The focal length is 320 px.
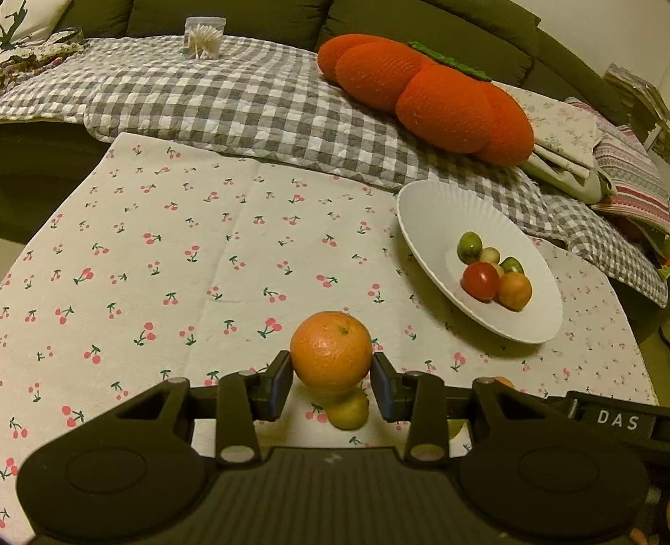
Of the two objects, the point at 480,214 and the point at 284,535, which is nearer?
the point at 284,535

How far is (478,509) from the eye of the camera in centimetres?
4.1

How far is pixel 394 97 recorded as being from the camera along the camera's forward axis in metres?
0.344

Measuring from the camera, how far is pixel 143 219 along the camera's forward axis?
0.794 ft

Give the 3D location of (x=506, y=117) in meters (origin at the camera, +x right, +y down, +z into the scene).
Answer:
(0.229, -0.210, 0.354)

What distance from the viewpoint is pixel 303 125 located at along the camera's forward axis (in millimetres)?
342

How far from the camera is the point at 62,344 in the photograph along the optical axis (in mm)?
152

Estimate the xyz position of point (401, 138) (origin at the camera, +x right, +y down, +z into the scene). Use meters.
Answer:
(0.084, -0.169, 0.379)

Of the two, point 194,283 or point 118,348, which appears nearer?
point 118,348

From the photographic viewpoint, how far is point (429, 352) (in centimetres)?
23.5

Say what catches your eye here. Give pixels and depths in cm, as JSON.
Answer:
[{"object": "grey checked blanket", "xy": [232, 99], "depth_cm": 32.6}, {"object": "orange plush cushion", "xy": [423, 94], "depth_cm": 32.4}, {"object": "white ribbed plate", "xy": [428, 212], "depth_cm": 31.9}, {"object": "small yellow fruit", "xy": [349, 411], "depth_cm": 17.2}]

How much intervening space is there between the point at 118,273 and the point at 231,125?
21.0cm

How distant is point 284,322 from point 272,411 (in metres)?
0.122

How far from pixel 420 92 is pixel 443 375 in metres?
0.303

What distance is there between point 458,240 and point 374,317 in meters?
0.157

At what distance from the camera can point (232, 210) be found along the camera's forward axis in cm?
28.2

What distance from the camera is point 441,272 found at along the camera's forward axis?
28.7cm

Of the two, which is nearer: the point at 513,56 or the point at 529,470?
the point at 529,470
